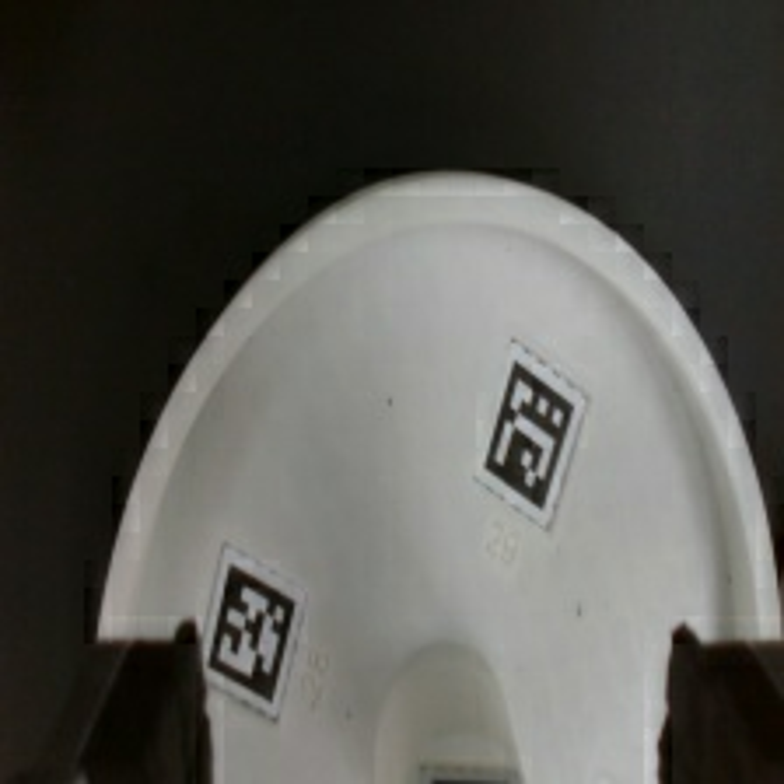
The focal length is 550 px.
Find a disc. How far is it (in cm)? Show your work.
Location: (421, 421)
Edges: (138, 479), (754, 479)
Size in pixels = 754 - 138 = 616 px
True size ≈ 17.0 cm
Depth = focal length * true size / size in pixels = 550 * 17.0 / 616 = 15.2 cm
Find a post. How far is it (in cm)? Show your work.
Location: (449, 719)
Edges: (379, 713), (505, 713)
Size in pixels = 505 - 379 = 126 px
True size ≈ 3.8 cm
Depth = focal length * true size / size in pixels = 550 * 3.8 / 126 = 16.6 cm
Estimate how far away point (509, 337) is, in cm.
15.8
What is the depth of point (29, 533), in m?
0.157
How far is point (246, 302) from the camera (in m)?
0.143
